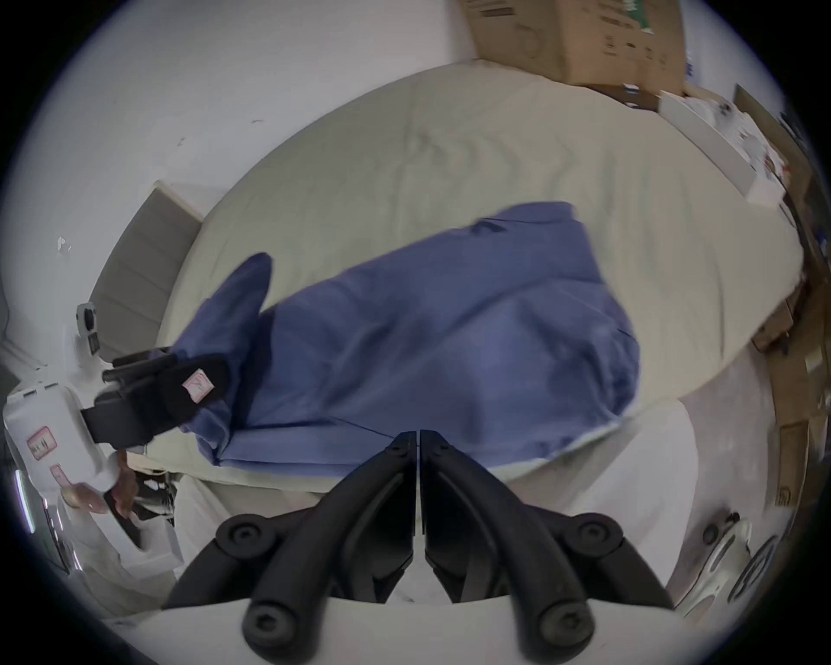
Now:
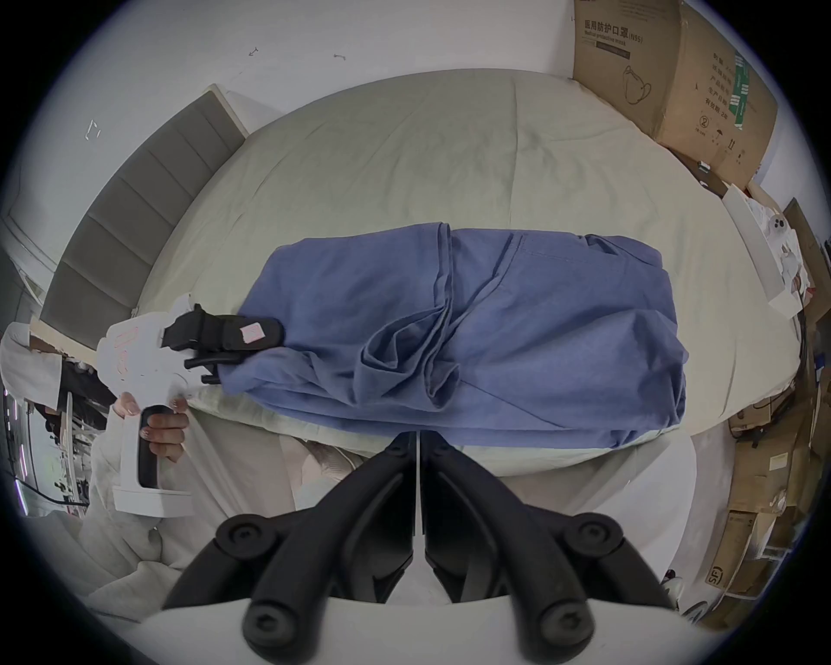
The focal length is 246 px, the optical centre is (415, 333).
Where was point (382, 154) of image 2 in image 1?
[294, 213]
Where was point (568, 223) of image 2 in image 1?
[457, 216]
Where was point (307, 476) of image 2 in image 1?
hidden
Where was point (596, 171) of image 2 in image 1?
[492, 144]
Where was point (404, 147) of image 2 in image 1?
[310, 199]
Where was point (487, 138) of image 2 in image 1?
[380, 159]
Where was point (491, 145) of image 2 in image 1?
[382, 165]
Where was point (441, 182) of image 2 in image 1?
[337, 224]
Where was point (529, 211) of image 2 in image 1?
[414, 221]
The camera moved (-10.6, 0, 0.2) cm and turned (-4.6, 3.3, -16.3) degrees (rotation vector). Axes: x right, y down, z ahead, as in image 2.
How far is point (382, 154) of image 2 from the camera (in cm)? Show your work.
In image 1: (294, 213)
Lens distortion: too large to triangulate
Estimated depth: about 32.9 cm
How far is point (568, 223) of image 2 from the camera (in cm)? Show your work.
In image 1: (457, 216)
Lens distortion: too large to triangulate
Estimated depth: about 22.1 cm
